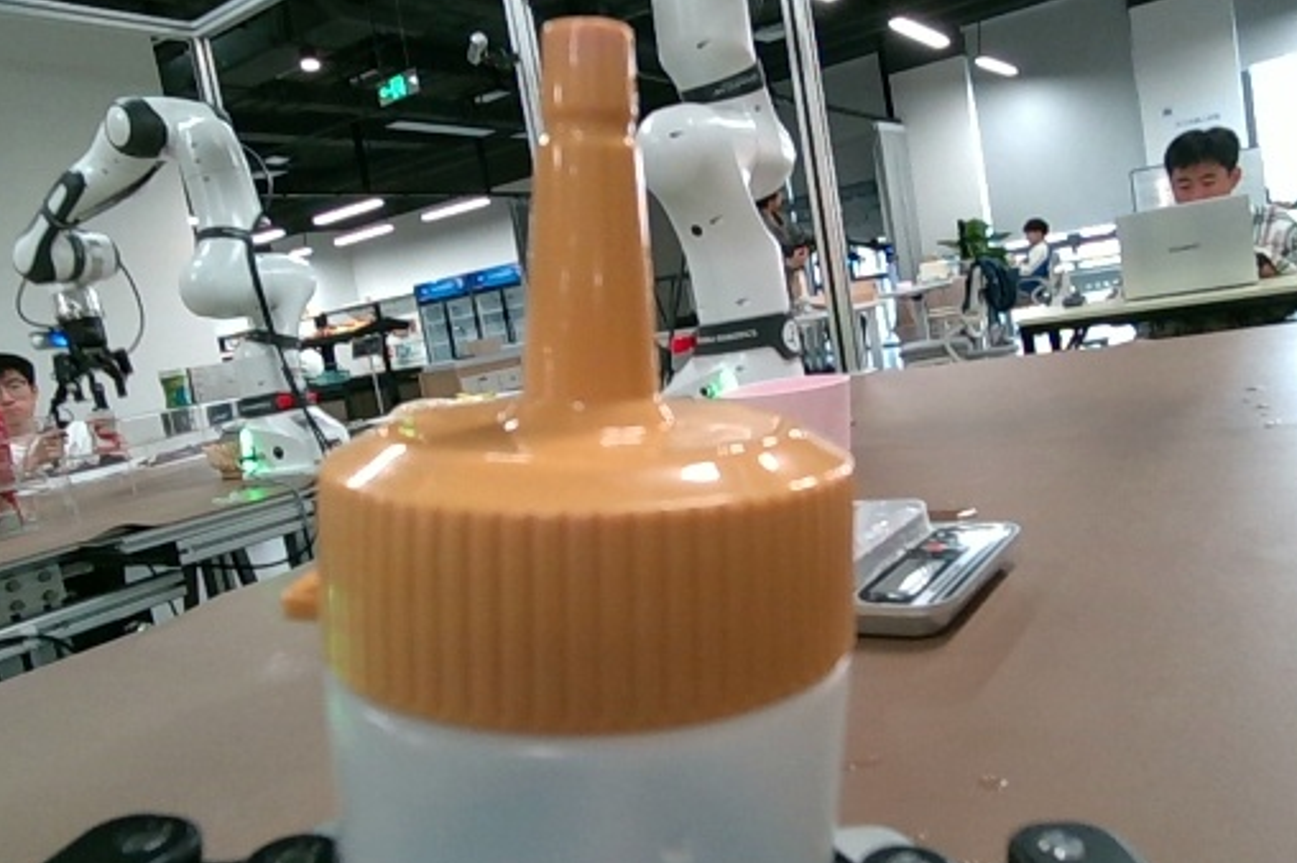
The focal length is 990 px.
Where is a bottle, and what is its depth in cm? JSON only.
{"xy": [588, 677], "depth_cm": 7.3}
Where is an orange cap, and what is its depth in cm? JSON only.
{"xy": [588, 555], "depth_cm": 7.3}
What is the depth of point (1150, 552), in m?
0.540
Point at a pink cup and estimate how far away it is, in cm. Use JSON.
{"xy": [815, 402], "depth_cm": 53.0}
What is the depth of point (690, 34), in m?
1.101
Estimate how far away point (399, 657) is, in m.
0.076
